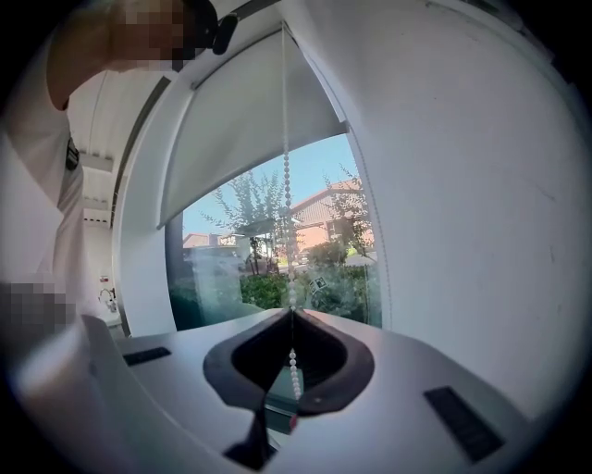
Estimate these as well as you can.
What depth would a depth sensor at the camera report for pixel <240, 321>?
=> The camera is separated from pixel <240, 321> by 77 millimeters.
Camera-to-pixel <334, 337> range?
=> The distance from the camera to pixel <334, 337> is 65 millimeters.
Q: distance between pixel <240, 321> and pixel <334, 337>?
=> Going straight from pixel <240, 321> to pixel <334, 337> covers 57 millimeters.
